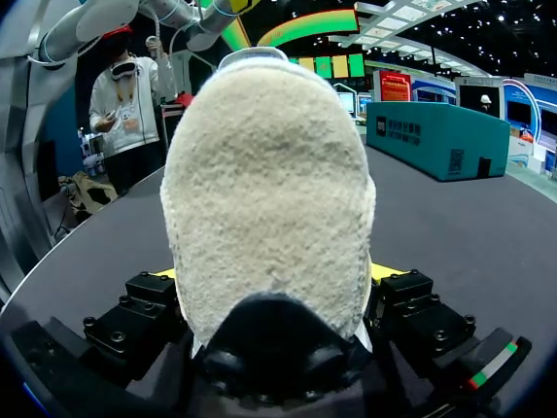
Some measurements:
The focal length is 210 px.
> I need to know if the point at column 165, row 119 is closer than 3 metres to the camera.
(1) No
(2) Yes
2
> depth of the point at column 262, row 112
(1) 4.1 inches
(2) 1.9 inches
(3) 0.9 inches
2
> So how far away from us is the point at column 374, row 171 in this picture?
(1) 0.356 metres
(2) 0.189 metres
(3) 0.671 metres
1
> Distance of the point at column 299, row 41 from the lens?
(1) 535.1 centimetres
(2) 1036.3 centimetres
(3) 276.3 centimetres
1
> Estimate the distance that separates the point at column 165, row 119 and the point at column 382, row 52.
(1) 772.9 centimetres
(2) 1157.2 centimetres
1
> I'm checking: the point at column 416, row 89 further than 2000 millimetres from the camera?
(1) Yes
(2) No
1
